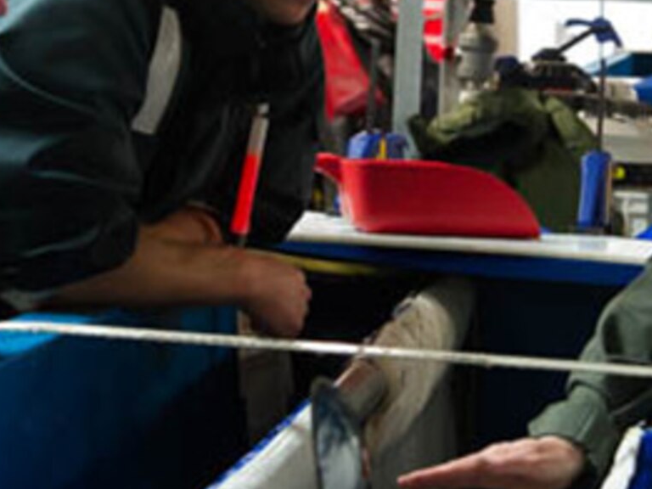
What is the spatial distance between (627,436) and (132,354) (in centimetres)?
68

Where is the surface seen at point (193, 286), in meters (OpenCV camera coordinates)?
(-0.17, 0.05, 1.73)

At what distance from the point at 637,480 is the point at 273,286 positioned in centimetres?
67

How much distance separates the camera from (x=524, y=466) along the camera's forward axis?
1483 mm

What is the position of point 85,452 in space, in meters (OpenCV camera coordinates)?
(-0.29, 0.25, 1.66)

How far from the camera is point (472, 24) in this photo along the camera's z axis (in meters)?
3.90

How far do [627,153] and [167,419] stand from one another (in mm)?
2198

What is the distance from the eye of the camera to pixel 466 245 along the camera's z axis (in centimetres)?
213

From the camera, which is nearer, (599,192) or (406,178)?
(406,178)

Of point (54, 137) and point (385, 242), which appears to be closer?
point (54, 137)

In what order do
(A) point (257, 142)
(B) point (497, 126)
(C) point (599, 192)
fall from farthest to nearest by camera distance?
(B) point (497, 126), (C) point (599, 192), (A) point (257, 142)

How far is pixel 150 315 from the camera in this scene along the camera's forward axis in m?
1.78

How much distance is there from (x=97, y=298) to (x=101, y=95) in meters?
0.26

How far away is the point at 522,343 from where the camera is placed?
2.26 metres

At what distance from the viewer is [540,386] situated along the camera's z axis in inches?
88.6

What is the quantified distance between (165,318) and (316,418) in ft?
2.22

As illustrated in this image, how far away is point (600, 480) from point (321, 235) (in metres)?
0.65

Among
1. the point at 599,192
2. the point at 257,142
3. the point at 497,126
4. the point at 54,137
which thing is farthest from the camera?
the point at 497,126

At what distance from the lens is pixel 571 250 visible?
2.12 m

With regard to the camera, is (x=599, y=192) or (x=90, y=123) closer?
(x=90, y=123)

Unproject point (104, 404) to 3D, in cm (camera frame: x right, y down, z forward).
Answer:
(-28, 20, 170)

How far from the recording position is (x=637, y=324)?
5.74ft

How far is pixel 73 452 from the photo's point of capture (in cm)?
162
